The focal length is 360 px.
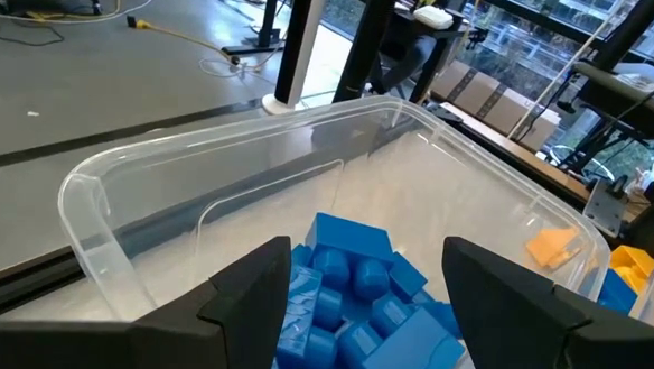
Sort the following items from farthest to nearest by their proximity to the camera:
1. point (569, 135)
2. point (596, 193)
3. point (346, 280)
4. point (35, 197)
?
point (569, 135), point (35, 197), point (596, 193), point (346, 280)

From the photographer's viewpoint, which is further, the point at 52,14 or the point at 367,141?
the point at 52,14

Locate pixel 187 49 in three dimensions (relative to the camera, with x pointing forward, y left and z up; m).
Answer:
(2.551, 0.982, 0.944)

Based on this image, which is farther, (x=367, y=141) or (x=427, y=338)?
(x=367, y=141)

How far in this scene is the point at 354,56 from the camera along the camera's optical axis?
6.173 feet

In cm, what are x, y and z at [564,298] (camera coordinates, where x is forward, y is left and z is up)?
(6.7, -4.4, -2.1)

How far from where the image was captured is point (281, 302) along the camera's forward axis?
9.3 cm

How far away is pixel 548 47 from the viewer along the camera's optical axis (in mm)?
2853

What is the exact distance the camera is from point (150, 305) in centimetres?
11.5

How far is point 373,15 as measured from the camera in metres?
1.728

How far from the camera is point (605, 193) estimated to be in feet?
1.963

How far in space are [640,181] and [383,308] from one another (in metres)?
0.662

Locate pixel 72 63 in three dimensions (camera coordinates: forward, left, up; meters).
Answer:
(2.017, 1.429, 0.678)

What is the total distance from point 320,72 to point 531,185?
2735 millimetres

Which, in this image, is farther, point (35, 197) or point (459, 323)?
point (35, 197)

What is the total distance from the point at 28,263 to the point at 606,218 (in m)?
0.688

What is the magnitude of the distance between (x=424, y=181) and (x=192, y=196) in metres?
0.212

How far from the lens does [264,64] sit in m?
2.738

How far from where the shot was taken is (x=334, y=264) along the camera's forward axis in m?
0.261

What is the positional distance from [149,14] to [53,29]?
746 mm

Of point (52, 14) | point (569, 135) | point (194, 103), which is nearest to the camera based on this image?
point (194, 103)

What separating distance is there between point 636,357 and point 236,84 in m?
2.510

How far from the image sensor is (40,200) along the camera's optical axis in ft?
4.252
